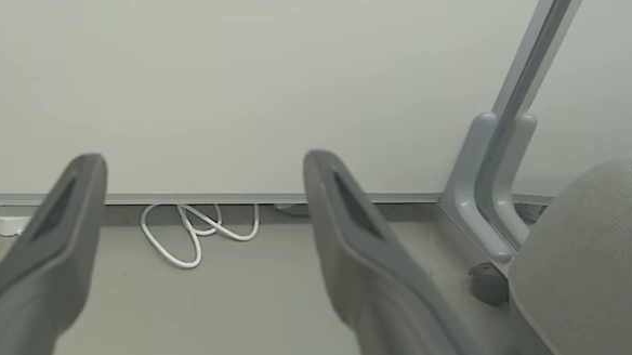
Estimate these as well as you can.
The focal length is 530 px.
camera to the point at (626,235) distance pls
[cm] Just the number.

59.1

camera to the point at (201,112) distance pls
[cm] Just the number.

73.0

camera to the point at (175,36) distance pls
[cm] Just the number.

65.3

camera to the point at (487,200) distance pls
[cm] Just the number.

100.8

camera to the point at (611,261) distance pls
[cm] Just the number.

60.0

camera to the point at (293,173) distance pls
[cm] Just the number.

84.5

